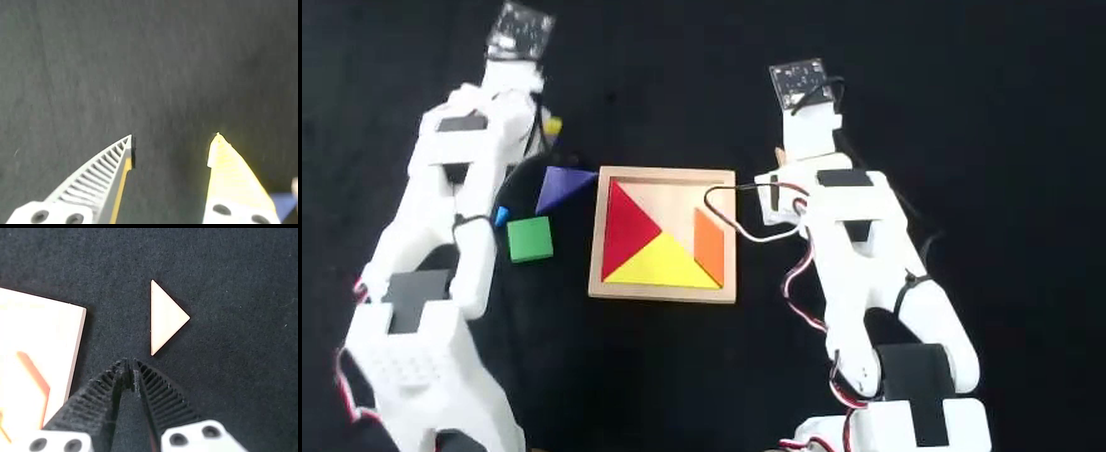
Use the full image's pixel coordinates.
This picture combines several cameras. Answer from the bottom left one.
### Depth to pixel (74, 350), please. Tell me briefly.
143 mm from the camera.

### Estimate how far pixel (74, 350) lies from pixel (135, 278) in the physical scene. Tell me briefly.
It comes to 63 mm.

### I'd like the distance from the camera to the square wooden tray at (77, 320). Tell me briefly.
143 mm from the camera.

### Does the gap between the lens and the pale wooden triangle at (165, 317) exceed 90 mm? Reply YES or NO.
YES

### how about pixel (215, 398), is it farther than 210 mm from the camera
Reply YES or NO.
NO

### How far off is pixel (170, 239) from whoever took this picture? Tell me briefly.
144 mm from the camera.

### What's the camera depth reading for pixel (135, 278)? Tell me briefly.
The depth is 144 mm.

